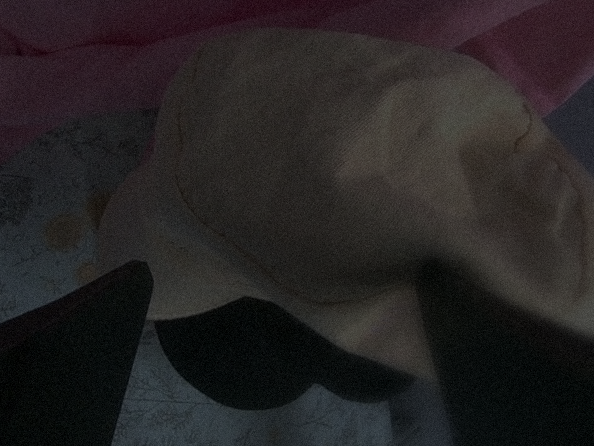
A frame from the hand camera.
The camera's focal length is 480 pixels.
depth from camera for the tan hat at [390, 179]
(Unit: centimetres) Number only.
13.6

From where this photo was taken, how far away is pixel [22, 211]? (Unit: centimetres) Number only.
35.9

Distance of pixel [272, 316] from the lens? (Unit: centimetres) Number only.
28.6

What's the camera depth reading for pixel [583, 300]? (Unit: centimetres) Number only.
14.0

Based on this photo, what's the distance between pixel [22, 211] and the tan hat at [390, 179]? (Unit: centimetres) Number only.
32.4

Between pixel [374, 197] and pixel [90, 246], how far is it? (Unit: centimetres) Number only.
32.8

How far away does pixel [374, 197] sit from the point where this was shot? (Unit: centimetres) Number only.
13.1

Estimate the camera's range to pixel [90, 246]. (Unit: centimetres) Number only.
39.5

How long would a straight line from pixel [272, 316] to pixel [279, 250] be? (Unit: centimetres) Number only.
15.8

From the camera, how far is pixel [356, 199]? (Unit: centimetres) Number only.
13.0

